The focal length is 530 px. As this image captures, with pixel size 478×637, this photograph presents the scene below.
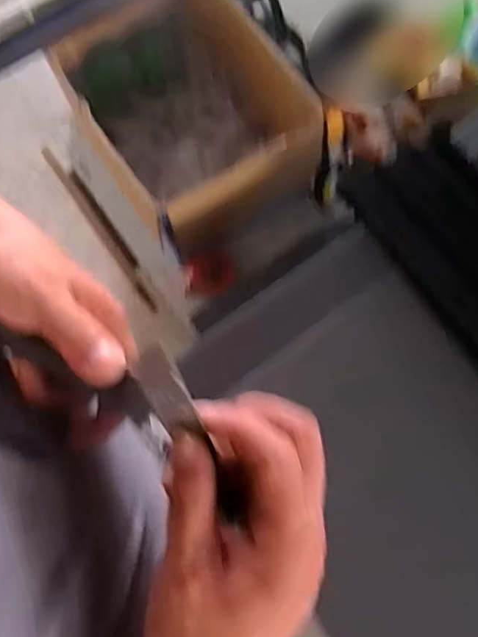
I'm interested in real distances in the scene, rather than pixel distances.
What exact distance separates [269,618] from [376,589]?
314 mm

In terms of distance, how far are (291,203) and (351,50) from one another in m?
0.31

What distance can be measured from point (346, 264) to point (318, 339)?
0.256ft

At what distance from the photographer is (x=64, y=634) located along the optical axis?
0.794 feet

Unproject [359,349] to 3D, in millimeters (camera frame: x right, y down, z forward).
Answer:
(115, 27, 507)

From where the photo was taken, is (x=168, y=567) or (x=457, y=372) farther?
(x=457, y=372)

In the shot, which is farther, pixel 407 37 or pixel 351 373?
pixel 407 37

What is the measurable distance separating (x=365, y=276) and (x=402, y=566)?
0.26 m

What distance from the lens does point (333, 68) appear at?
0.81m

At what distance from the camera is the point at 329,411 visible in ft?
1.68

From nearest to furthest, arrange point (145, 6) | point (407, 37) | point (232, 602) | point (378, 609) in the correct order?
point (232, 602)
point (378, 609)
point (145, 6)
point (407, 37)

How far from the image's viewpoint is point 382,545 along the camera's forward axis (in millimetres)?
502

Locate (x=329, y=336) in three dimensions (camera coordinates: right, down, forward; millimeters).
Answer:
(86, 16, 506)

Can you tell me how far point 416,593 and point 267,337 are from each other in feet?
0.84

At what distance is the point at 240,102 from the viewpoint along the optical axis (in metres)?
0.72

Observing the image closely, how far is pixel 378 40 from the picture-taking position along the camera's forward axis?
0.80 m

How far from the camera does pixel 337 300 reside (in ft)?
1.64

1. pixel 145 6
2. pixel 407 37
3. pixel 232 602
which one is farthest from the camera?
pixel 407 37

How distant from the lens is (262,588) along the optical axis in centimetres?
23.1

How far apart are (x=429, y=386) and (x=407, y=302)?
0.08m

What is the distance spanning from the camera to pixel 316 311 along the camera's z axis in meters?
0.50

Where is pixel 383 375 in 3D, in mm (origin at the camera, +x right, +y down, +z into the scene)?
(137, 52, 510)

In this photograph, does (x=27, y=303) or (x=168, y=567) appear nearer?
(x=168, y=567)
